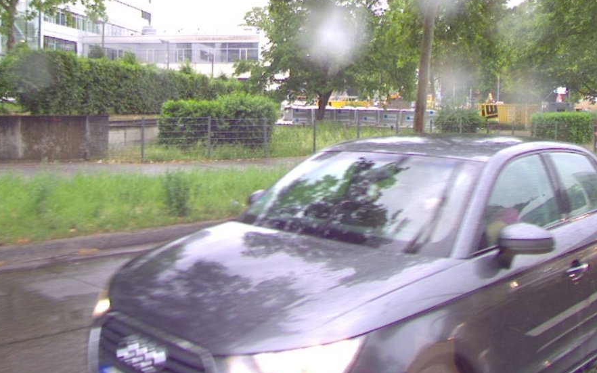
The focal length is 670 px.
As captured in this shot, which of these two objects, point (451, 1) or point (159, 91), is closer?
point (451, 1)

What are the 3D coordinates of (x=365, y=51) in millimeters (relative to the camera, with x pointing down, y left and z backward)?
(-6902, -3460, -35524)

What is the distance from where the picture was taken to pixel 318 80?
38815 millimetres

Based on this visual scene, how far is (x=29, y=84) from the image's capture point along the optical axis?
18.1 m

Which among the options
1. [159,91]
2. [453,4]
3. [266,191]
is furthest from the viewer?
[159,91]

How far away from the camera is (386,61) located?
35481 millimetres

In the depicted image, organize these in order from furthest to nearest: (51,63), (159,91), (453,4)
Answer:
(159,91) > (51,63) > (453,4)

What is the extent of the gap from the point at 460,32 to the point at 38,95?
11.7 meters

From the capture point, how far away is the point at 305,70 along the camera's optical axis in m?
40.3

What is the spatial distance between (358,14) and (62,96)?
1876 cm

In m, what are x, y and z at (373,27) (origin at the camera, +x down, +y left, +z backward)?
(-8.12, -3.93, -35.54)

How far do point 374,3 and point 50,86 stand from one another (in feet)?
72.4

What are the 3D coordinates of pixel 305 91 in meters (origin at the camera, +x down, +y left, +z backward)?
(-5.41, -0.36, -39.58)

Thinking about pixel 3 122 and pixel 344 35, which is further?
pixel 344 35

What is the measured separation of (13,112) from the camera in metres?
19.2

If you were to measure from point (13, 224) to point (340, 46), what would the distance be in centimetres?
2843

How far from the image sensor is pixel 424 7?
62.2ft

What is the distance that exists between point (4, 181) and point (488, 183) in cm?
989

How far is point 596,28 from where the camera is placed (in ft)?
88.2

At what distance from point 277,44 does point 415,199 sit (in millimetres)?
33049

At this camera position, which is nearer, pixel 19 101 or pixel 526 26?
pixel 19 101

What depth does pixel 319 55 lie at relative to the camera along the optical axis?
113 ft

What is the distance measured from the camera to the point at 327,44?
114 ft
